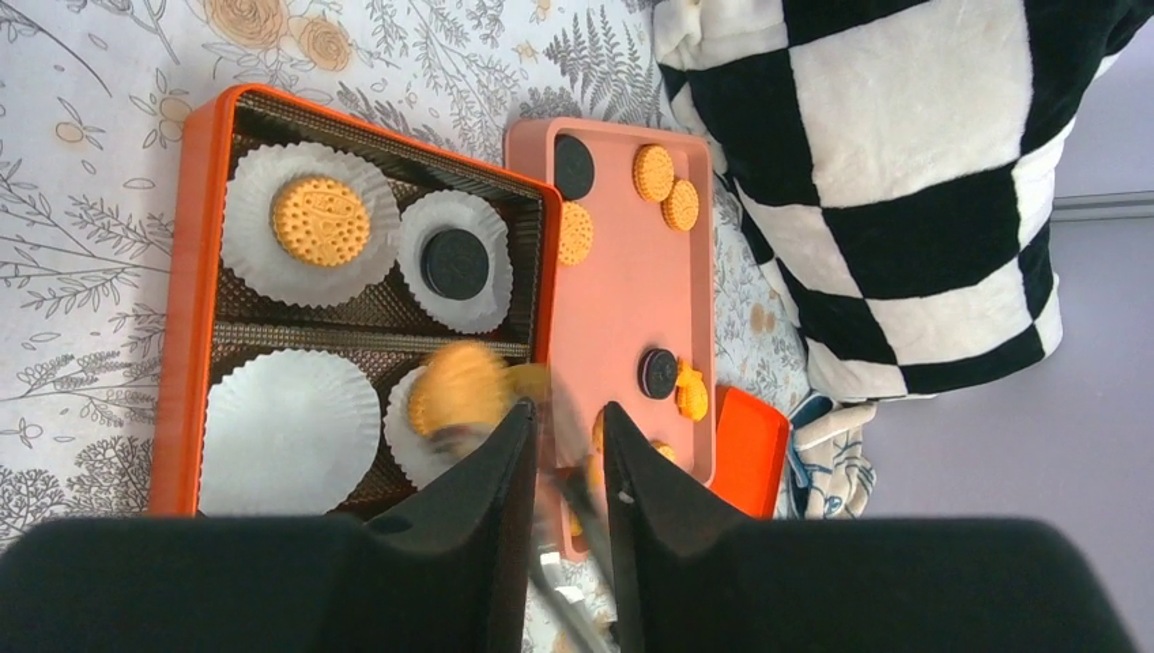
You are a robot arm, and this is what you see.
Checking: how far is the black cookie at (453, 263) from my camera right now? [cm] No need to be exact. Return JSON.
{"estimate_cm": 37}

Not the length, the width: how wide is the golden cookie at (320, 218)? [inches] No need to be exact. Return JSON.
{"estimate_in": 2}

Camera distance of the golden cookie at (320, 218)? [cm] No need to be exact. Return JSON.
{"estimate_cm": 31}

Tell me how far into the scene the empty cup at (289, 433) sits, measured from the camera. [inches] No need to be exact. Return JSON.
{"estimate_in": 12}

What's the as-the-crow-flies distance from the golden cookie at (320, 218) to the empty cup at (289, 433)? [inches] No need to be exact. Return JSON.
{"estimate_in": 5}

